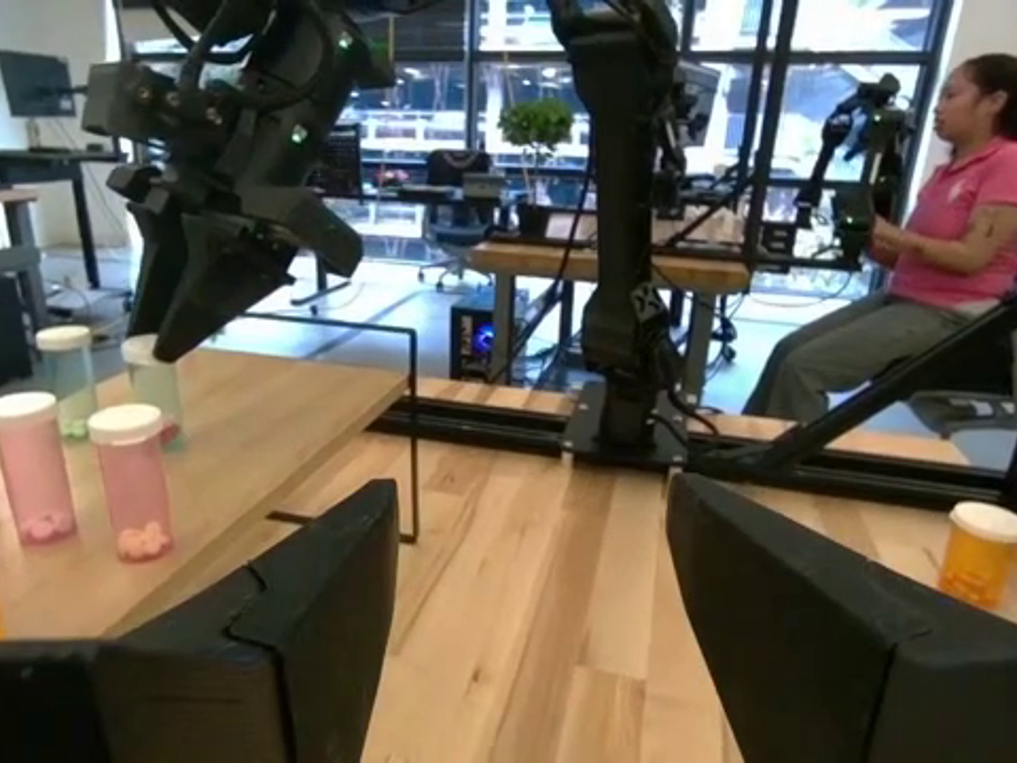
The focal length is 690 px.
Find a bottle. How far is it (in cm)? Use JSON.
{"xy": [18, 414], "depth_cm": 27.9}
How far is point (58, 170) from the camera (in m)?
3.660
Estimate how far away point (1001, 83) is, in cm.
169.1
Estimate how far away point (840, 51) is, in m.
3.606
